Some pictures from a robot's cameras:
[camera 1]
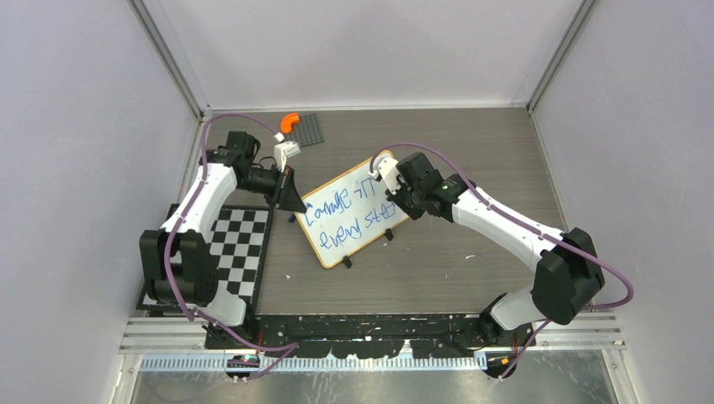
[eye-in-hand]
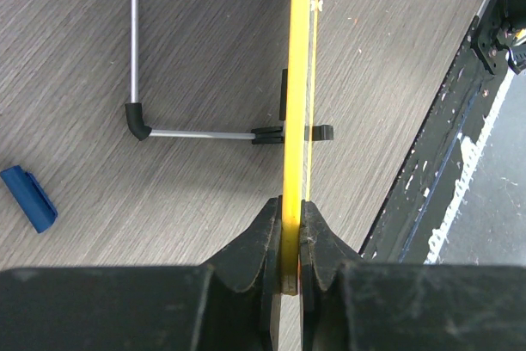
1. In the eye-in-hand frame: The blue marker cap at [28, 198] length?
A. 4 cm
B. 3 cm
A
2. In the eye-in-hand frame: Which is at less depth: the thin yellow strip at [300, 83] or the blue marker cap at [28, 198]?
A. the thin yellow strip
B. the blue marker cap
A
